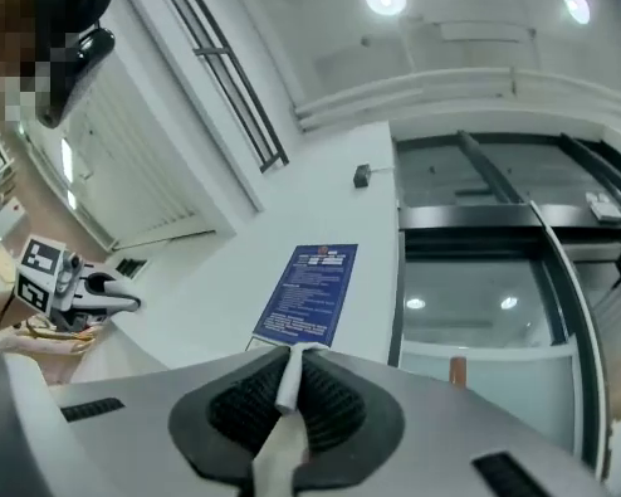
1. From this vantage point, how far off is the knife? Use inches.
This image doesn't seem to have a knife in it.
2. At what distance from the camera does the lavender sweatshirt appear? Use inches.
I can't tell, because I don't see any lavender sweatshirt.
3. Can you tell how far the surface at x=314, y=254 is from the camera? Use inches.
33.0in
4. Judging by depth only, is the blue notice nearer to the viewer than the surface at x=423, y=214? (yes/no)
Yes
